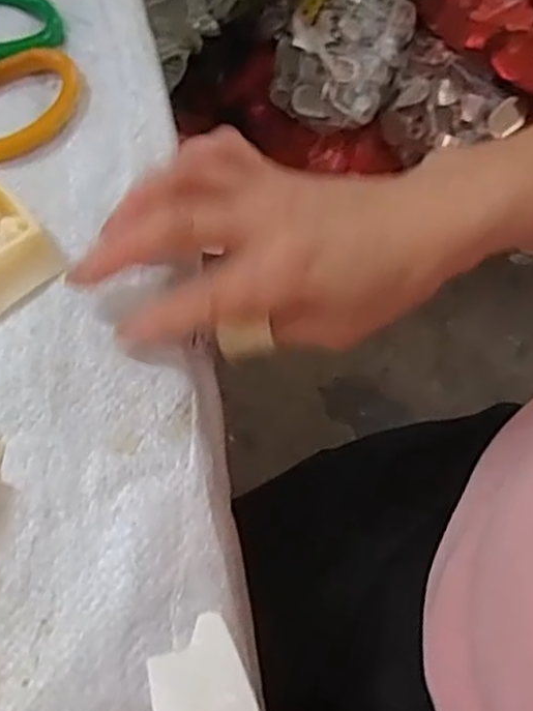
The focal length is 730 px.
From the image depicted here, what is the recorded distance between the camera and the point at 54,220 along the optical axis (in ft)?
1.049

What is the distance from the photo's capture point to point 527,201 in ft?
0.991

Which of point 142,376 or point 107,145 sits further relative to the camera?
point 107,145

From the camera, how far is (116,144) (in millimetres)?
338

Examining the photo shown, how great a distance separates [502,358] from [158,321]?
924 millimetres

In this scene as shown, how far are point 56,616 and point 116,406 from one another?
0.083 m

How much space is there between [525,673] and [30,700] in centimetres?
17.2

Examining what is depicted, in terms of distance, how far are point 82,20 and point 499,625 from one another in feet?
1.106

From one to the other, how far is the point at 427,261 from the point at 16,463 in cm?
17.9

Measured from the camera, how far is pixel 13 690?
24.2 cm

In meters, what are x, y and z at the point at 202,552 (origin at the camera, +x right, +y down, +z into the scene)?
(-0.026, 0.076, 0.273)

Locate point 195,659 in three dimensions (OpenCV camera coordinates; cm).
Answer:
(-2.2, 9.0, 20.9)

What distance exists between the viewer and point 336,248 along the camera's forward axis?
281mm

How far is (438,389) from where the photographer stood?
1.122m

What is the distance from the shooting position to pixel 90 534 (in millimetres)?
269

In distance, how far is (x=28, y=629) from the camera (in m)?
0.254

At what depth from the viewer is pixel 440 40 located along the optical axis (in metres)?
1.077

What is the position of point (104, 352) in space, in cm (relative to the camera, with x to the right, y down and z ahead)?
(-6.9, -0.1, 29.9)
